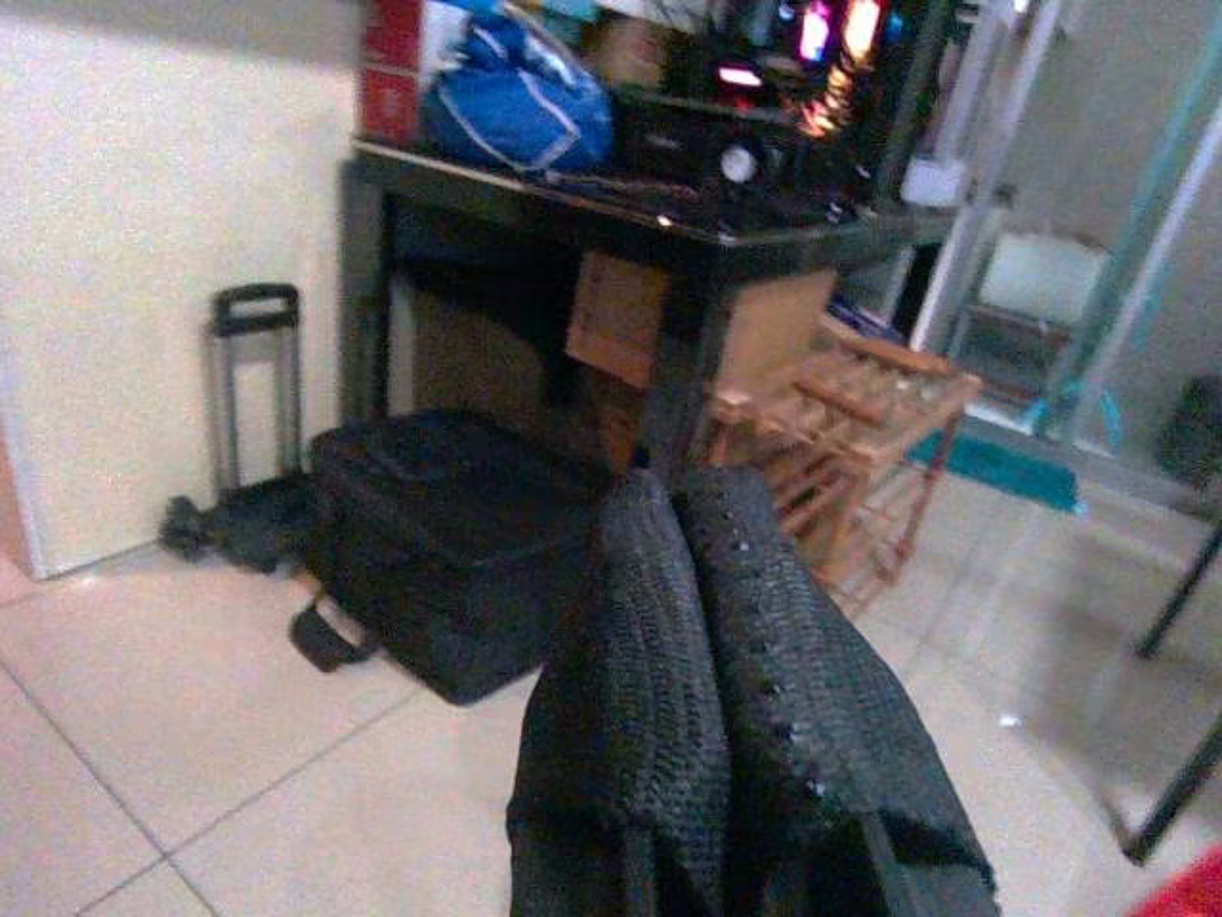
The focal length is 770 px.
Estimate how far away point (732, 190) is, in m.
1.185
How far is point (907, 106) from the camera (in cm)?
128.7
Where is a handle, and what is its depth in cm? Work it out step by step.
Pixel: (226, 325)
Endpoints: (214, 314), (299, 302)
Apparent size = √((299 − 214)² + (314 − 302)²) = 86 px
Real size ≈ 13.2 cm
Depth = focal length × real size ÷ apparent size = 770 × 13.2 ÷ 86 = 118.2 cm
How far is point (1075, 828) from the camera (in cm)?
101.8
